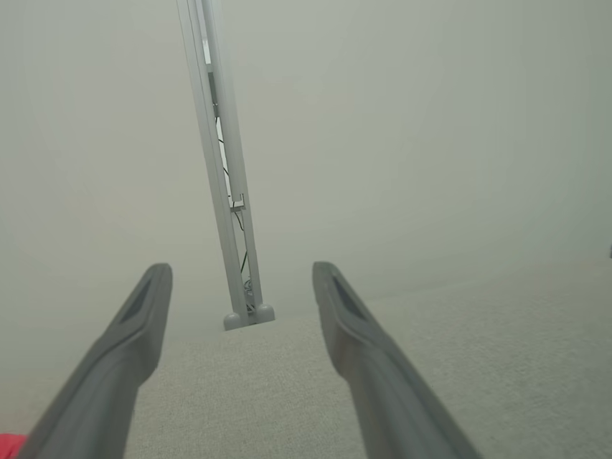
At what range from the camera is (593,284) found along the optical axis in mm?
518

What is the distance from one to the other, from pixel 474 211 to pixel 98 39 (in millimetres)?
865

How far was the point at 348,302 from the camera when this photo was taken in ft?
0.291

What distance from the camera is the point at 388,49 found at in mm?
742

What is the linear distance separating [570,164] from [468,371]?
80.2cm

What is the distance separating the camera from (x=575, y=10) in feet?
2.731

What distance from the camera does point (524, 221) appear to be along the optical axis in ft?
3.078

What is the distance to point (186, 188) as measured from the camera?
2.227 ft

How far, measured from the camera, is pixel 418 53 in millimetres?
762

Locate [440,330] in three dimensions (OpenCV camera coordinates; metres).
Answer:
(0.153, 0.118, 0.427)

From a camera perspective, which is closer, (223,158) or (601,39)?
(223,158)

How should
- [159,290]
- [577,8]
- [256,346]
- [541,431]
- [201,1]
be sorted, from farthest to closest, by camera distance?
[577,8], [201,1], [256,346], [541,431], [159,290]

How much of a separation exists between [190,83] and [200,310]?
18.39 inches

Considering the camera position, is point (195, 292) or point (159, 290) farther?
point (195, 292)

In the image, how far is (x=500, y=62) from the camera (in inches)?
32.10

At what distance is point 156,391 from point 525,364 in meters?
0.368

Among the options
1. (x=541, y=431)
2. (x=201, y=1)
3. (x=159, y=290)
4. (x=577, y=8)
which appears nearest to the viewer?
(x=159, y=290)

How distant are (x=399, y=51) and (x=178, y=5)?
432mm

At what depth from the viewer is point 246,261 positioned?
2.530ft

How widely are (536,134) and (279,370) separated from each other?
834 mm

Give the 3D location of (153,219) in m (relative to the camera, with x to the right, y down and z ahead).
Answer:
(-0.306, -0.022, 0.671)

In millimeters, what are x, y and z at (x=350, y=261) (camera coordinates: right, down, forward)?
(100, 75, 838)

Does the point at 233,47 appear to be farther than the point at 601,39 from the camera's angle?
No
